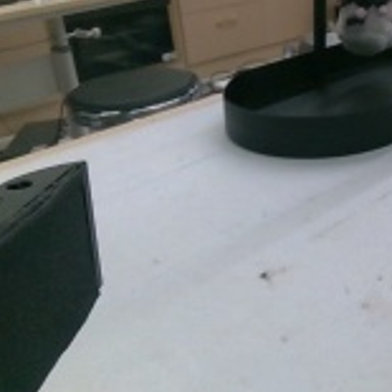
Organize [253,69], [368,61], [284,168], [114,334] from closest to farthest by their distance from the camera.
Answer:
[114,334] → [284,168] → [253,69] → [368,61]

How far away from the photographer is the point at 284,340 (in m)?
0.214

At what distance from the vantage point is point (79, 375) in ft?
0.722

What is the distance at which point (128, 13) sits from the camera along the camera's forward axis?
2.796 m

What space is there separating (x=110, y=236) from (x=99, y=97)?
1.048 meters

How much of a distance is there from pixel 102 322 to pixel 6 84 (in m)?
1.856

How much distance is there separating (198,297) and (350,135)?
0.165 m

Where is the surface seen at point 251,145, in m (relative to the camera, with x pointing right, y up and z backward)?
(0.040, 0.036, -0.386)

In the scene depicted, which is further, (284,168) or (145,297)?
(284,168)

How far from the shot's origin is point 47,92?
2.077 metres

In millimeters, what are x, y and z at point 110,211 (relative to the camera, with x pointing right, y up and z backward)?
(-48, -8, -340)

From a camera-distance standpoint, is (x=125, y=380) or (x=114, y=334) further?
(x=114, y=334)

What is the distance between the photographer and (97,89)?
1379mm

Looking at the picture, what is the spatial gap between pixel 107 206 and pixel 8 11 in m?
1.254

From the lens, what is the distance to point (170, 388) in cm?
20.4

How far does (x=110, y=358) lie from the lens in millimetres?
225

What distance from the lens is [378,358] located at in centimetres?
19.5
